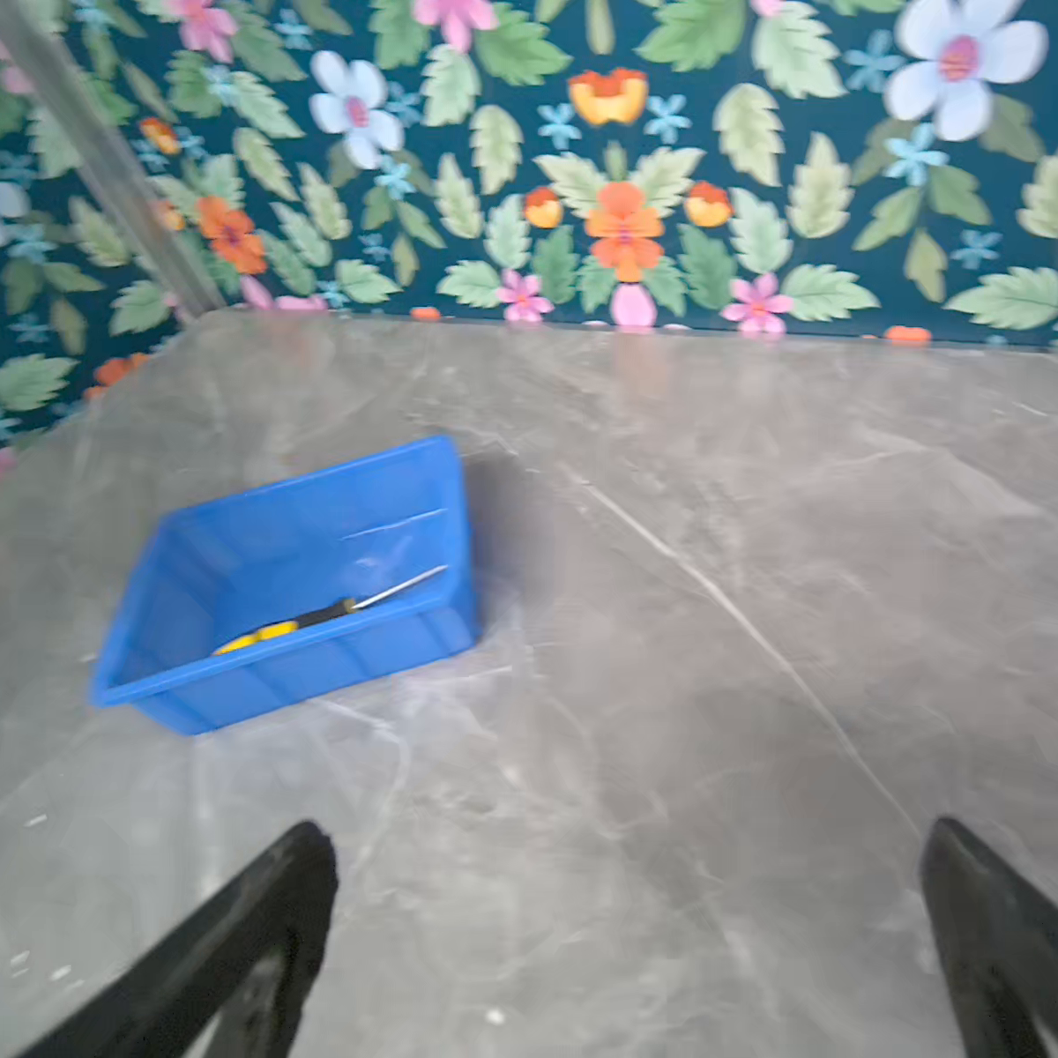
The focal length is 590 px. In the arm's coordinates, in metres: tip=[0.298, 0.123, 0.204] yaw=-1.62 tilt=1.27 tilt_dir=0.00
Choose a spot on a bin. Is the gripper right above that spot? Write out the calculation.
Bin: at (286, 679)
Spot straight below the gripper: (695, 1032)
Gap right in the picture ≈ -0.211 m
Gap up in the picture ≈ 0.147 m
Picture right, in the arm's axes = (cos(yaw), sin(yaw)) = (cos(-1.62), sin(-1.62)) = (-0.049, -0.999)
Picture up, in the arm's axes = (-sin(yaw), cos(yaw)) = (0.999, -0.049)
Move = gap right × picture right + gap up × picture up = -0.211 × (-0.049, -0.999) + 0.147 × (0.999, -0.049) = (0.157, 0.204) m
Target = tip + move = (0.298, 0.123) + (0.157, 0.204) = (0.455, 0.327) m
Length of the move = √(0.157² + 0.204²) = 0.257 m
Lined up (within 0.02 m)? 0.257 ≥ 0.02, so no
